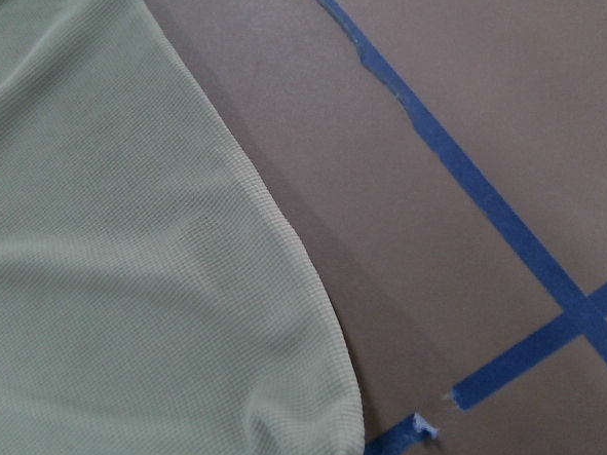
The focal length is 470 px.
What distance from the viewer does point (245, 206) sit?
8.42 inches

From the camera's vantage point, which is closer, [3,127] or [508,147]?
[508,147]

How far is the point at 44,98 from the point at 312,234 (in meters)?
0.169

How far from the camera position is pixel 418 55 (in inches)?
8.46

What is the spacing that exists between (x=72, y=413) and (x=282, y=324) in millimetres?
112

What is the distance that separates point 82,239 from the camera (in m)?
0.235

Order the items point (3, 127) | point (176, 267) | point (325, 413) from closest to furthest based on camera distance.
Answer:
point (325, 413) → point (176, 267) → point (3, 127)

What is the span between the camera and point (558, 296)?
7.25 inches

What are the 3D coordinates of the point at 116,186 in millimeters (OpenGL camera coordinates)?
(-94, 21, -237)

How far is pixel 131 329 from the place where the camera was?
0.221 meters

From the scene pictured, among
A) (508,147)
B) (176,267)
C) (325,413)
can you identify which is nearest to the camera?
(325,413)

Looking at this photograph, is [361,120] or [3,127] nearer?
[361,120]

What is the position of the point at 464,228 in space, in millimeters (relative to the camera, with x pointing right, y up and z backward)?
(67, 0, -197)

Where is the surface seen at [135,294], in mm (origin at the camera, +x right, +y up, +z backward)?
(-79, -31, -223)

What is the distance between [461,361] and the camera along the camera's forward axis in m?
0.188

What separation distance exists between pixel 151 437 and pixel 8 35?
0.775 feet

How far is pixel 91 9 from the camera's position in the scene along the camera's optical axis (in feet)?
0.847

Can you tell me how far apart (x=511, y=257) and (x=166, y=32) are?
200mm

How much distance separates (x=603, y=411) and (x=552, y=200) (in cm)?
8.1

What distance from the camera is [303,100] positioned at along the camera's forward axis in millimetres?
224

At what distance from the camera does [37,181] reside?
24.9cm

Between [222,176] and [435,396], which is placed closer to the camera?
[435,396]

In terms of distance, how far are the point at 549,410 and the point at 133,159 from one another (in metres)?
0.214
